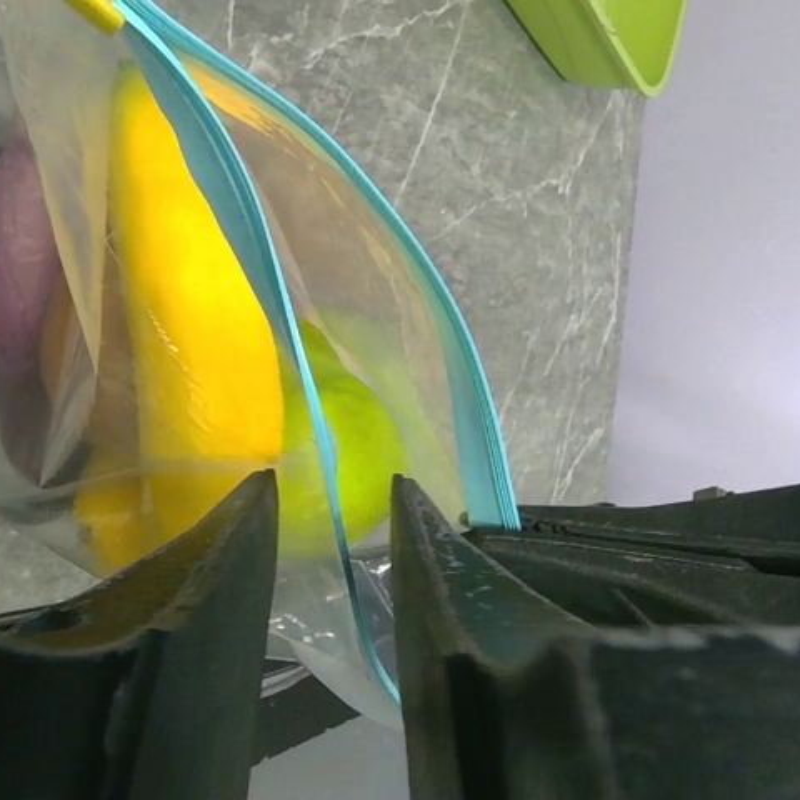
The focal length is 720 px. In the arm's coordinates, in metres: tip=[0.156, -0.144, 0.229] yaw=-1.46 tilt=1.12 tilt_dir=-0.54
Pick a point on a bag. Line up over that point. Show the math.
Bag: at (177, 320)
Where the gripper would land: (210, 465)
Gap right in the picture ≈ -0.009 m
Gap up in the picture ≈ 0.034 m
Picture right, in the arm's axes = (cos(yaw), sin(yaw)) = (cos(-1.46), sin(-1.46)) = (0.111, -0.994)
Picture up, in the arm's axes = (-sin(yaw), cos(yaw)) = (0.994, 0.111)
Move = gap right × picture right + gap up × picture up = -0.009 × (0.111, -0.994) + 0.034 × (0.994, 0.111) = (0.033, 0.013) m
Target = tip + move = (0.156, -0.144) + (0.033, 0.013) = (0.189, -0.131) m
Length of the move = √(0.033² + 0.013²) = 0.035 m
Already lined up (within 0.02 m)? 0.035 ≥ 0.02, so no
